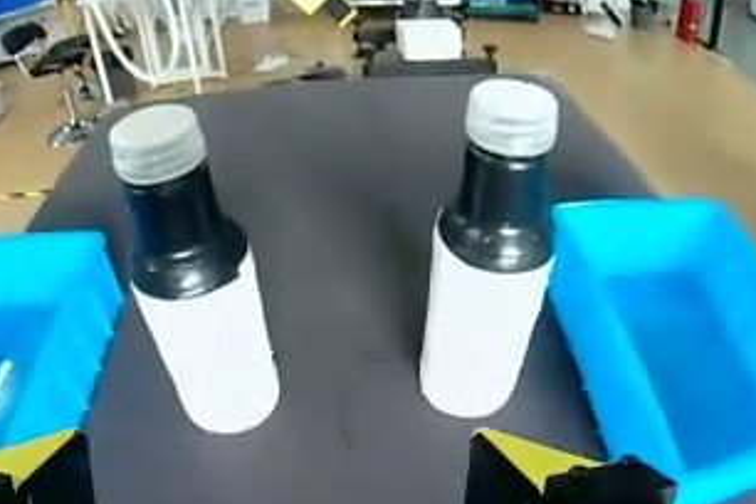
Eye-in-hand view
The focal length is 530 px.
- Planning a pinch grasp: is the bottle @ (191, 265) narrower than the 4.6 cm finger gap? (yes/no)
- No.
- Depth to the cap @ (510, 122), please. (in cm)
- 19.4 cm.
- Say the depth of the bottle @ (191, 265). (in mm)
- 230 mm.
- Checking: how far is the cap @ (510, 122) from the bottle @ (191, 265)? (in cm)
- 14.9 cm.
